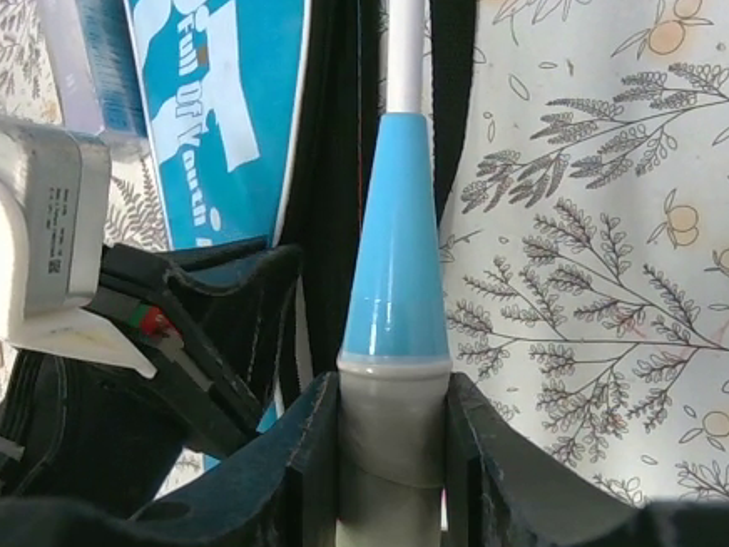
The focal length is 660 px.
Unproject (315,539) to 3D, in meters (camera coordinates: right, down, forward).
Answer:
(-0.007, 0.039, 0.094)

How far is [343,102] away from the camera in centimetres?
29.0

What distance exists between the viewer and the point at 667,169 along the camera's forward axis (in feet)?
0.711

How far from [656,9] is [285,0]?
0.158m

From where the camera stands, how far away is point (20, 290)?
0.145 m

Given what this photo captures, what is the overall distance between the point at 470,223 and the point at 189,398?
0.436ft

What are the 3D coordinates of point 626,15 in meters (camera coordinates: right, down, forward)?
(0.090, -0.088, 0.224)

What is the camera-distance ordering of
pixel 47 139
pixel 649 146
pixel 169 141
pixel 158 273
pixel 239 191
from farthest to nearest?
pixel 169 141 → pixel 239 191 → pixel 649 146 → pixel 158 273 → pixel 47 139

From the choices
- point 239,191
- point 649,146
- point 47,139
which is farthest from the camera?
point 239,191

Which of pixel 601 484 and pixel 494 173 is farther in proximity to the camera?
pixel 494 173

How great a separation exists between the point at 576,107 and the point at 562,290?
67 millimetres

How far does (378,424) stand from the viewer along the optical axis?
124 mm

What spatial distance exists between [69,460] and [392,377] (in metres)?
0.126

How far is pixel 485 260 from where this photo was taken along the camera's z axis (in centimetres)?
26.7

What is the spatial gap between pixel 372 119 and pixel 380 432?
7.76 inches

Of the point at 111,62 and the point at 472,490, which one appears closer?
the point at 472,490

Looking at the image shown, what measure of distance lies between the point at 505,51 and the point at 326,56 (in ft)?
0.252

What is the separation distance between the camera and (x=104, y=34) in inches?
15.75

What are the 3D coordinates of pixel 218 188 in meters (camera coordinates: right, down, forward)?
(-0.074, -0.043, 0.340)

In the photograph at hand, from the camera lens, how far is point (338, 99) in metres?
0.290

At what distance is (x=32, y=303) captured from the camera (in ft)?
0.497

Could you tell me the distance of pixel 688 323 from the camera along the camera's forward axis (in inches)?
8.45

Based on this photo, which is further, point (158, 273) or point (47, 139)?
point (158, 273)
